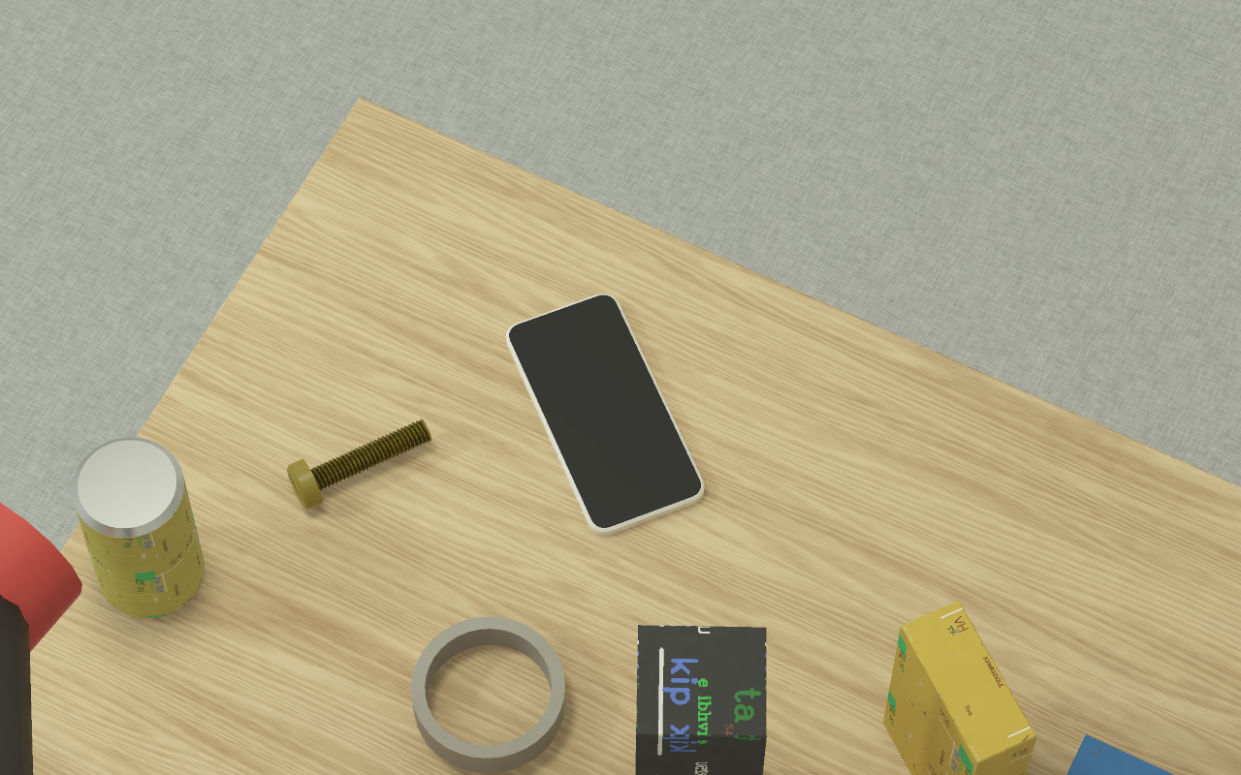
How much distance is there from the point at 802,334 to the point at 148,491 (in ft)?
1.47

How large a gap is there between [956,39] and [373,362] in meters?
1.37

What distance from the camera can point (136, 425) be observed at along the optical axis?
320.9 cm

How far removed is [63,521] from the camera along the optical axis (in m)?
3.16

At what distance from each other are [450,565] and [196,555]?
15.8 cm

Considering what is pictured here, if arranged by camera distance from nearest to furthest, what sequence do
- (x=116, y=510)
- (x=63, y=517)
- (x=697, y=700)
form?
1. (x=697, y=700)
2. (x=116, y=510)
3. (x=63, y=517)

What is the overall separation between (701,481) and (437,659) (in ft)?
0.67

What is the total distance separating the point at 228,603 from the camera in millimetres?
2103

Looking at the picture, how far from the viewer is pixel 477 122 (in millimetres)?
3370

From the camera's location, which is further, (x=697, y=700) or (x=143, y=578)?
(x=143, y=578)

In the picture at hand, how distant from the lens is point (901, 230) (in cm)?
331.3

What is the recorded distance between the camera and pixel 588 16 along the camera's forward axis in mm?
3430

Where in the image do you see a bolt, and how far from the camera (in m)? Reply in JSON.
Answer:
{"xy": [353, 462], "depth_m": 2.127}

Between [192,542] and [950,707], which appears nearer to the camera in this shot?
[950,707]

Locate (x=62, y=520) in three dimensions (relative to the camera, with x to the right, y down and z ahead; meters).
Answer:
(-0.516, 0.123, 3.162)

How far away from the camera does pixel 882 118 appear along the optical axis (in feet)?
11.07

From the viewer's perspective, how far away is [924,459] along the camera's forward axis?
2151 millimetres

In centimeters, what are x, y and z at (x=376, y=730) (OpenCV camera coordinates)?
(-14.7, 20.7, 206.3)
